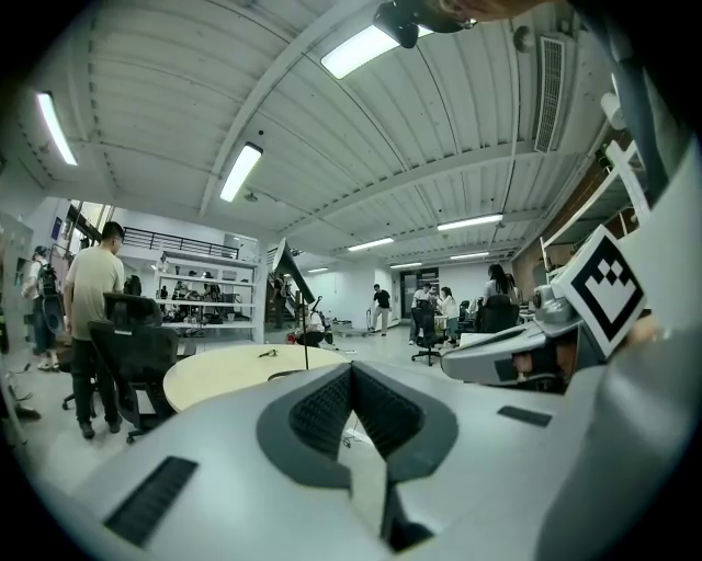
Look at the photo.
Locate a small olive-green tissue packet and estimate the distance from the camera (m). I can't see the small olive-green tissue packet here.
in the picture how much farther away pixel (222, 230) is than pixel (269, 182)
No need to be exact. Use a full sentence. The distance from the camera to pixel (222, 230) exceeds that to pixel (269, 182) by 0.8 m.
I'm trying to figure out if pixel (241, 264) or pixel (320, 242) is closer to the camera. Which? Use a full sentence. Pixel (241, 264) and pixel (320, 242) differ in depth, and the closer of them is pixel (241, 264).
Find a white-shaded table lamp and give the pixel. No white-shaded table lamp in view, so I can't say.
Let me know the depth of the lamp at (290, 268). No need to be exact. Use a full sentence. The z-distance from the camera to the lamp at (290, 268) is 0.7 m.
